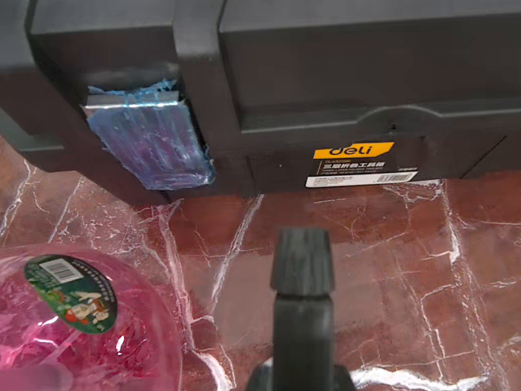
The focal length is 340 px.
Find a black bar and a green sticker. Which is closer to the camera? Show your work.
Black bar: at (302, 267), depth: about 7.9 cm
Green sticker: at (71, 293), depth: about 15.1 cm
Compare the depths: 7.9 < 15.1
Answer: black bar
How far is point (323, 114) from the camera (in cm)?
18.0
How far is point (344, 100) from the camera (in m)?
0.17
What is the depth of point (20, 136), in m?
0.17
